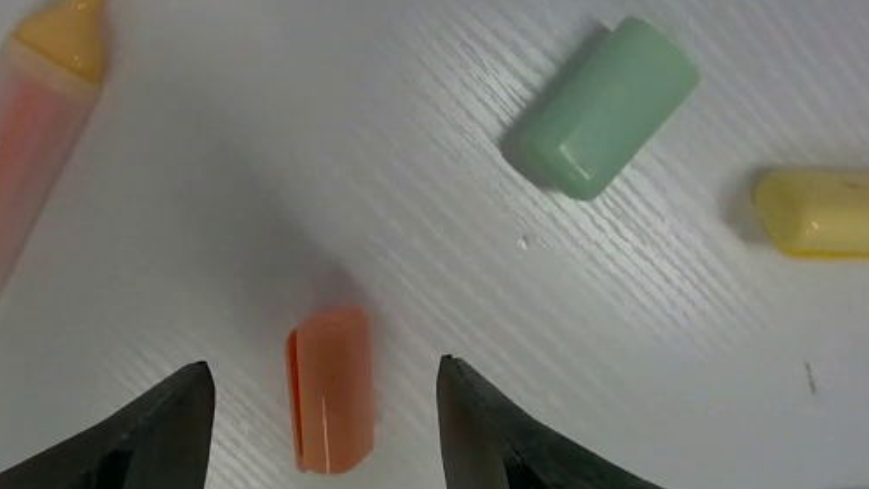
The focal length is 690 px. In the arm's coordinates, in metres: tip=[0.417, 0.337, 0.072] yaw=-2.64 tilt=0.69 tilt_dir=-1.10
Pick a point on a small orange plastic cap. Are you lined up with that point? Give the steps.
Small orange plastic cap: at (327, 386)
Going straight down, the gripper lands at: (326, 344)
Offset right in the picture ≈ 0.000 m
Offset up in the picture ≈ -0.010 m
Picture right, in the arm's axes = (cos(yaw), sin(yaw)) = (cos(-2.64), sin(-2.64)) = (-0.877, -0.481)
Picture up, in the arm's axes = (-sin(yaw), cos(yaw)) = (0.481, -0.877)
Move = offset right × picture right + offset up × picture up = 0.000 × (-0.877, -0.481) + (-0.010) × (0.481, -0.877) = (-0.005, 0.009) m
New position = tip + move = (0.417, 0.337) + (-0.005, 0.009) = (0.412, 0.346) m
Length of the move = √((-0.005)² + 0.009²) = 0.010 m
Lined up (within 0.02 m)? 0.010 < 0.02, so yes
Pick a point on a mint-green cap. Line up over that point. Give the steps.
Mint-green cap: at (604, 107)
Going straight down, the gripper lands at: (326, 344)
Offset right in the picture ≈ 0.065 m
Offset up in the picture ≈ 0.057 m
Picture right, in the arm's axes = (cos(yaw), sin(yaw)) = (cos(-2.64), sin(-2.64)) = (-0.877, -0.481)
Picture up, in the arm's axes = (-sin(yaw), cos(yaw)) = (0.481, -0.877)
Move = offset right × picture right + offset up × picture up = 0.065 × (-0.877, -0.481) + 0.057 × (0.481, -0.877) = (-0.030, -0.081) m
New position = tip + move = (0.417, 0.337) + (-0.030, -0.081) = (0.387, 0.256) m
Length of the move = √((-0.030)² + (-0.081)²) = 0.086 m
Already lined up (within 0.02 m)? 0.086 ≥ 0.02, so no
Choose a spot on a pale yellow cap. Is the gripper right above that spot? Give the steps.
Pale yellow cap: at (829, 208)
Going straight down, the gripper lands at: (326, 344)
Offset right in the picture ≈ 0.122 m
Offset up in the picture ≈ 0.032 m
Picture right, in the arm's axes = (cos(yaw), sin(yaw)) = (cos(-2.64), sin(-2.64)) = (-0.877, -0.481)
Picture up, in the arm's axes = (-sin(yaw), cos(yaw)) = (0.481, -0.877)
Move = offset right × picture right + offset up × picture up = 0.122 × (-0.877, -0.481) + 0.032 × (0.481, -0.877) = (-0.092, -0.087) m
New position = tip + move = (0.417, 0.337) + (-0.092, -0.087) = (0.325, 0.250) m
Length of the move = √((-0.092)² + (-0.087)²) = 0.127 m
Lined up (within 0.02 m)? 0.127 ≥ 0.02, so no
